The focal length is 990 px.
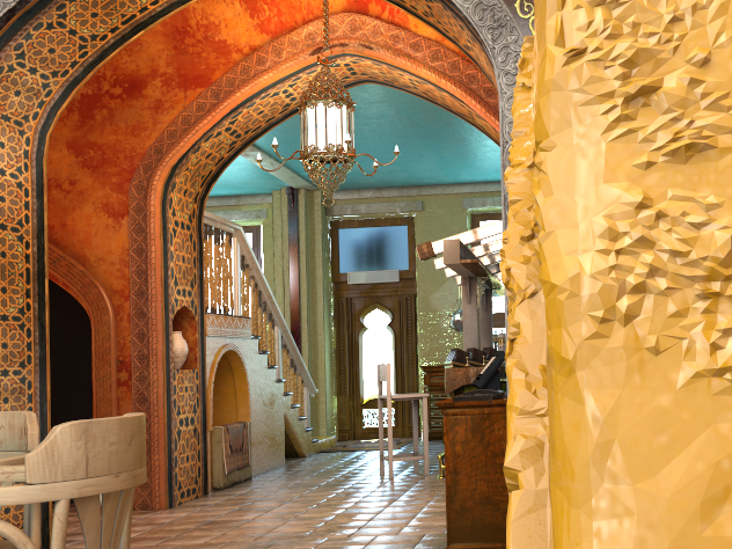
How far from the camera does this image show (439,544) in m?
6.91

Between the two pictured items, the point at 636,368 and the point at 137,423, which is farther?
the point at 137,423

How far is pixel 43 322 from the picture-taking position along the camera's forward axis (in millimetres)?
8001

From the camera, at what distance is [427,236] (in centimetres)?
1752

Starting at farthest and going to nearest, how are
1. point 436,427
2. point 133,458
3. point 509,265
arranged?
point 436,427
point 133,458
point 509,265

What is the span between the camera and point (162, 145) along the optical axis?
10.2 meters

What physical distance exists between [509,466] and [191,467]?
34.1 feet

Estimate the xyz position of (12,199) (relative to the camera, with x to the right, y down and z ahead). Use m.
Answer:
(-2.51, -0.52, 7.70)

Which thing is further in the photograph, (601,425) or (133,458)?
(133,458)

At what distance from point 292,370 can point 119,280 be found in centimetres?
486

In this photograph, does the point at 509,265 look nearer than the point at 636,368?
No

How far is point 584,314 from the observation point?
1.44 feet

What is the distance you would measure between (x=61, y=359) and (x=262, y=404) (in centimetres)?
273

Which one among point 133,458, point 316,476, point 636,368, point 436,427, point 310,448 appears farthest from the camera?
point 436,427

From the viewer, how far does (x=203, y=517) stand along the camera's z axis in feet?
30.2

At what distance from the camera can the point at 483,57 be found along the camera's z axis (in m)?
6.85

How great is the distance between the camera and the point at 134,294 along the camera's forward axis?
399 inches

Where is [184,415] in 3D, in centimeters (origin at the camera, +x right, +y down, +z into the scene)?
(-179, 145, 1050)

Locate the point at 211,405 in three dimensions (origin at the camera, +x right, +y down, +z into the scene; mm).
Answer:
(-1632, 1451, 11180)

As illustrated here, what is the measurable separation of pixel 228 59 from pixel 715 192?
1006 centimetres

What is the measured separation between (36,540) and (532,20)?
13.7ft

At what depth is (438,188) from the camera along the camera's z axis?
17.5m

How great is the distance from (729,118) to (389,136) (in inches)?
531
